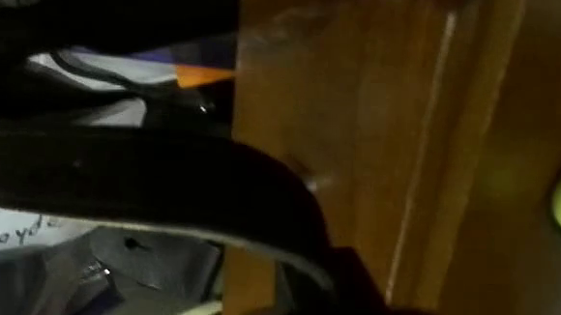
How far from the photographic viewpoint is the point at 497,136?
0.29 m

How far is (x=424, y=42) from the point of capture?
0.898 feet

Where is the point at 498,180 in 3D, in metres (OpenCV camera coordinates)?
(0.089, 0.010, 0.307)

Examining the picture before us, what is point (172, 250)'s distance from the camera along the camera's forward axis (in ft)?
1.44

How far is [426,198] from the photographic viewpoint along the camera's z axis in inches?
11.74

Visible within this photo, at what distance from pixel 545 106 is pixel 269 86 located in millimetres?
121

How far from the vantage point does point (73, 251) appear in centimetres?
40.9

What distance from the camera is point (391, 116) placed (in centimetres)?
29.4

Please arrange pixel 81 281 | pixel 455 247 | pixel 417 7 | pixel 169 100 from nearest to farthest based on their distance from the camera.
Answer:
pixel 417 7 < pixel 455 247 < pixel 169 100 < pixel 81 281

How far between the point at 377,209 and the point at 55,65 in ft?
0.55

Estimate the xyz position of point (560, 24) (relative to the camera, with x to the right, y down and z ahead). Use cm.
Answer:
(10.2, -4.8, 28.3)

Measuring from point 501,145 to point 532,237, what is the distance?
3.07 inches

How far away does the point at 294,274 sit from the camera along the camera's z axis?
0.15 meters

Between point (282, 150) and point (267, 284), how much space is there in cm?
8.5

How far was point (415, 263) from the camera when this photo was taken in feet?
1.03

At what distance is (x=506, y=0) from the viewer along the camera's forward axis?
264mm

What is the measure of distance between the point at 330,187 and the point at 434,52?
0.09 meters

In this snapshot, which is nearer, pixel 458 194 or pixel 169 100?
pixel 458 194

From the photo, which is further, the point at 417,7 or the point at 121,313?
the point at 121,313

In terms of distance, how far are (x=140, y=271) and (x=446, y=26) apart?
0.861 feet

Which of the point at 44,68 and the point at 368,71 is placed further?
the point at 44,68

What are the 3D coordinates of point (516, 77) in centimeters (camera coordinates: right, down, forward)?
(8.6, -2.9, 27.9)

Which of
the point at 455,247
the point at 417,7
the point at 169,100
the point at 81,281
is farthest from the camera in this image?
the point at 81,281
